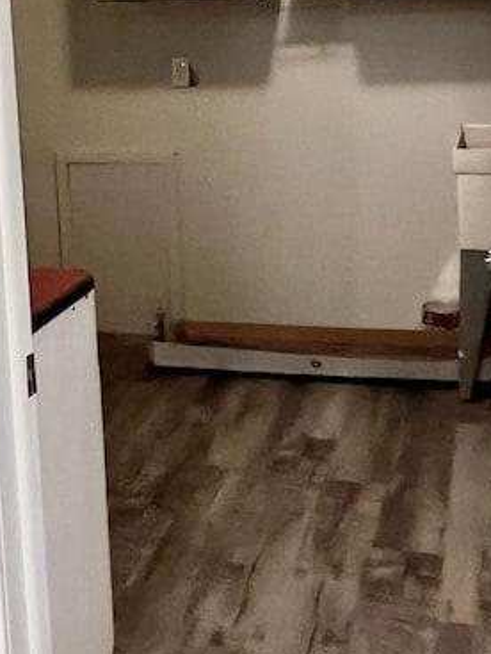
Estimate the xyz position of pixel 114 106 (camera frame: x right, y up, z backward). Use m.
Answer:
(-0.51, 0.86, -4.50)

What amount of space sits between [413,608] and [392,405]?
4.35 feet

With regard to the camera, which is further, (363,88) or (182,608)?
(363,88)

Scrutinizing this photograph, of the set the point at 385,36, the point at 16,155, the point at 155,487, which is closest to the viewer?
the point at 16,155

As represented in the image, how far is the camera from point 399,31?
13.6ft

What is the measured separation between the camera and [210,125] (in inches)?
173

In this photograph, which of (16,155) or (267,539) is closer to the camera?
(16,155)

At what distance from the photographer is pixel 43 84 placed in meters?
4.56

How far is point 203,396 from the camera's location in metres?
4.17

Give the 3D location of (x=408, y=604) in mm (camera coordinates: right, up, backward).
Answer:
(383, -646, -2798)

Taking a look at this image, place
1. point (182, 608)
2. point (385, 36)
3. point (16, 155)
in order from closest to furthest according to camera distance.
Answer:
point (16, 155) < point (182, 608) < point (385, 36)

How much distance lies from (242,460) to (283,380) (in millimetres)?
719

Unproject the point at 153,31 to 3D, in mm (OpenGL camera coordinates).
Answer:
(-348, 1120, -4379)

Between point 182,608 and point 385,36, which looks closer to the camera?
point 182,608

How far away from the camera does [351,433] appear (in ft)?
12.5

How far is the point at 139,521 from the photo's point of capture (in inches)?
128

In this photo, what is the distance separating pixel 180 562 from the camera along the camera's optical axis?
303 centimetres

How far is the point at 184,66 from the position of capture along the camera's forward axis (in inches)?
171

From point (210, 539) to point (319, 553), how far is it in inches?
11.6

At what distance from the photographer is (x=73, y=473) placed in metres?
2.15

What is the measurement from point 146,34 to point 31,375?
119 inches

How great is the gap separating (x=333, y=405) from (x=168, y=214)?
1035mm

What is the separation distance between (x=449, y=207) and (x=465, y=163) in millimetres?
628
